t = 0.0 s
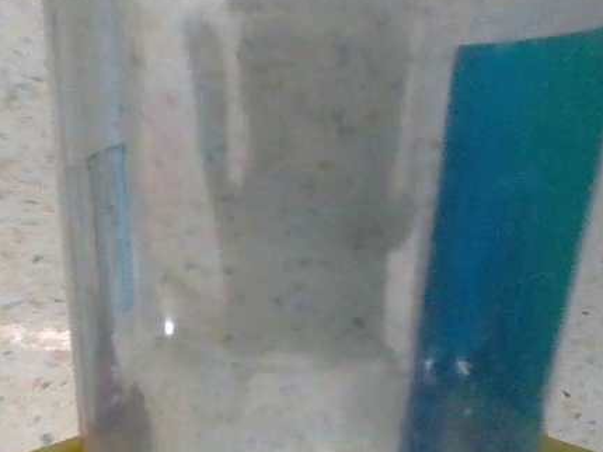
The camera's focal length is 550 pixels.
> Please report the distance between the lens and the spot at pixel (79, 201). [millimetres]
109 mm.
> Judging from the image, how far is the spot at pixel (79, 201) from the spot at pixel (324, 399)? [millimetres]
67 mm.
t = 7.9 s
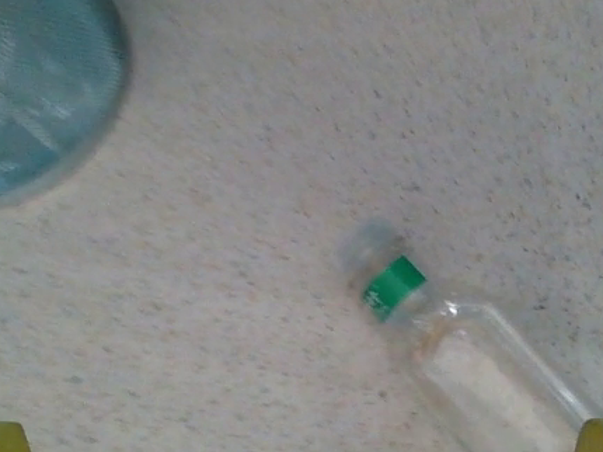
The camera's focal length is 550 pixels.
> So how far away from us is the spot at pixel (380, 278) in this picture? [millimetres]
282 mm.
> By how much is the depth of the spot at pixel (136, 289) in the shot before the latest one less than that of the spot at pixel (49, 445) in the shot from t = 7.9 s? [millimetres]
210 mm.
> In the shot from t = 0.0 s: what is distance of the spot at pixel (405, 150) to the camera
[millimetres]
109 mm.
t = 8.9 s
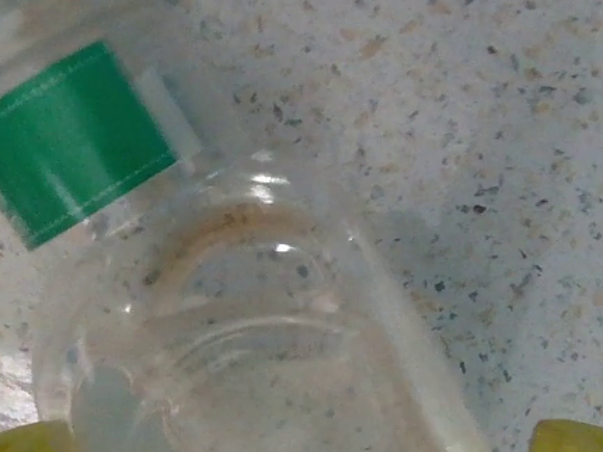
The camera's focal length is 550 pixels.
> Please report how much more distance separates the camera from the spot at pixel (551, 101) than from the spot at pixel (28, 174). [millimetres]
53 mm.
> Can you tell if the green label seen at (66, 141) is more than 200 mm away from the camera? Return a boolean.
False
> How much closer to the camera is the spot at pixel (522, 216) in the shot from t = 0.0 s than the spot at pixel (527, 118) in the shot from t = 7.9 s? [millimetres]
240 mm.
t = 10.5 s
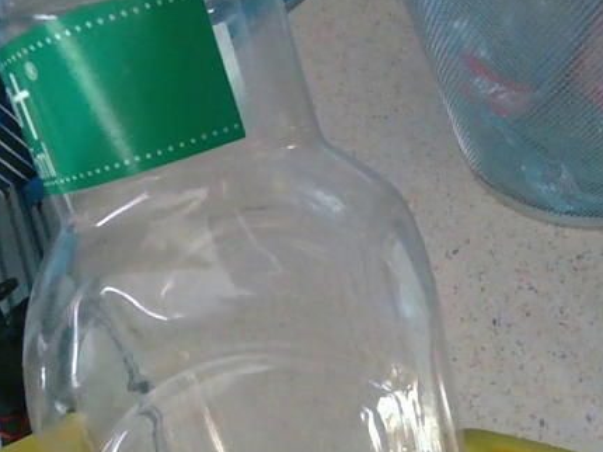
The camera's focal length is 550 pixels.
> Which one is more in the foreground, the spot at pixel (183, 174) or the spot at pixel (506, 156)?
The spot at pixel (183, 174).
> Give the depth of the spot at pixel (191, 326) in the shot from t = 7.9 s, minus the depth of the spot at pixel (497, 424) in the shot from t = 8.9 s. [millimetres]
198 mm.
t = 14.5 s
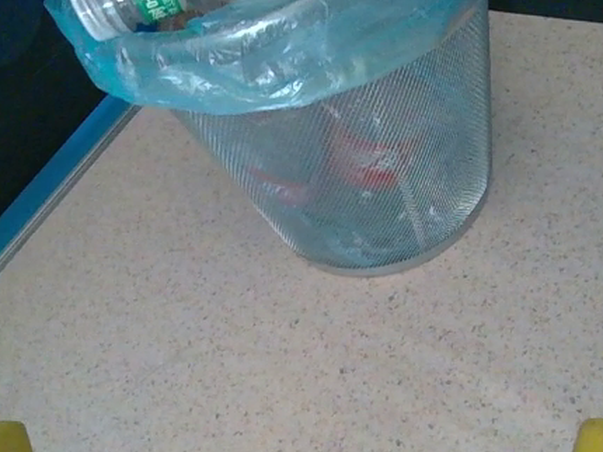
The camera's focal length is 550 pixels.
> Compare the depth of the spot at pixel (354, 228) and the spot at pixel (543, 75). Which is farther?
The spot at pixel (543, 75).
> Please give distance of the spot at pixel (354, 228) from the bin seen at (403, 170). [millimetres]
71 mm.
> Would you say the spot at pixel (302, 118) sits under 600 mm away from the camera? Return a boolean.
True
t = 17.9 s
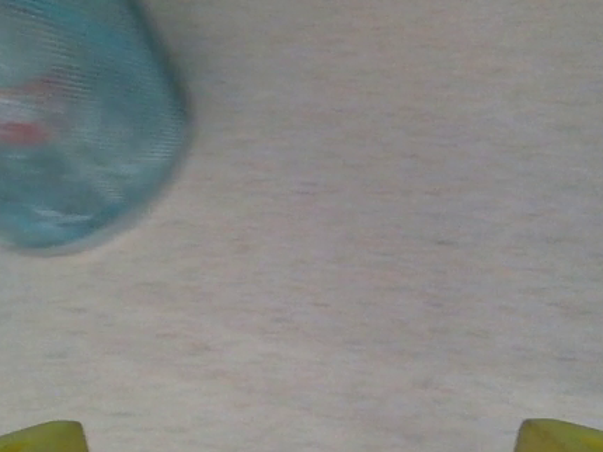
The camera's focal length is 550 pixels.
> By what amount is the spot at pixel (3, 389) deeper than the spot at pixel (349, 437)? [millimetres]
57 mm.
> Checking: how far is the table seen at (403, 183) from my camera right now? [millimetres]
399 mm.
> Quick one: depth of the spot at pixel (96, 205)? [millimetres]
399 mm.
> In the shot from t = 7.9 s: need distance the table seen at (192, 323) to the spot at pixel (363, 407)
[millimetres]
116 mm.
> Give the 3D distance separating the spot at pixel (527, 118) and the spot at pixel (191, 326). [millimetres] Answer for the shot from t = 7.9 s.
251 mm.
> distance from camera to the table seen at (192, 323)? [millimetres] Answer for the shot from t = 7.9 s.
339 mm.
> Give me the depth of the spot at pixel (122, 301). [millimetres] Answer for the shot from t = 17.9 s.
398 mm.
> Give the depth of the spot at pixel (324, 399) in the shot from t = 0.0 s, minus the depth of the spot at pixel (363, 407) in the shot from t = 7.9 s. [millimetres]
-183 mm.
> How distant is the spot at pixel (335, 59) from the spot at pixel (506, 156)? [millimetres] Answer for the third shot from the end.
284 mm.
